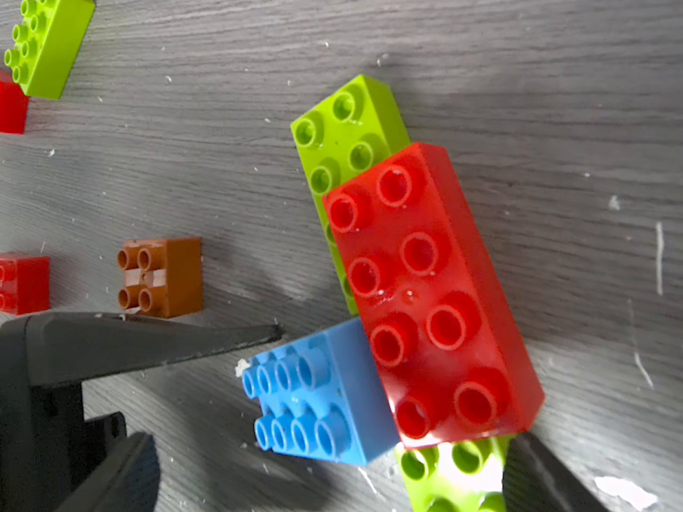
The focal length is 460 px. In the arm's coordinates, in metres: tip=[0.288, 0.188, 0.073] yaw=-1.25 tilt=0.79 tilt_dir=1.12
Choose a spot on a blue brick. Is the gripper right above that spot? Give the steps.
Blue brick: at (314, 382)
Where the gripper would land: (395, 416)
Offset right in the image ~ -0.021 m
Offset up in the image ~ 0.005 m
Image right, in the arm's axes = (cos(yaw), sin(yaw)) = (cos(-1.25), sin(-1.25)) = (0.315, -0.949)
Image up, in the arm's axes = (-sin(yaw), cos(yaw)) = (0.949, 0.315)
Move = offset right * image right + offset up * image up = -0.021 * (0.315, -0.949) + 0.005 * (0.949, 0.315) = (-0.002, 0.022) m
Target = tip + move = (0.288, 0.188) + (-0.002, 0.022) = (0.286, 0.210) m
Length of the move = sqrt((-0.002)**2 + 0.022**2) = 0.022 m
Lined up (within 0.02 m)? 0.022 >= 0.02, so no
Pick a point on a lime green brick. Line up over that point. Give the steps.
Lime green brick: at (56, 9)
Where the gripper would land: (395, 416)
Offset right in the image ~ -0.221 m
Offset up in the image ~ 0.153 m
Image right, in the arm's axes = (cos(yaw), sin(yaw)) = (cos(-1.25), sin(-1.25)) = (0.315, -0.949)
Image up, in the arm's axes = (-sin(yaw), cos(yaw)) = (0.949, 0.315)
Move = offset right * image right + offset up * image up = -0.221 * (0.315, -0.949) + 0.153 * (0.949, 0.315) = (0.076, 0.258) m
Target = tip + move = (0.288, 0.188) + (0.076, 0.258) = (0.364, 0.446) m
Length of the move = sqrt(0.076**2 + 0.258**2) = 0.269 m
Lined up before the move (within 0.02 m)? 0.269 >= 0.02, so no
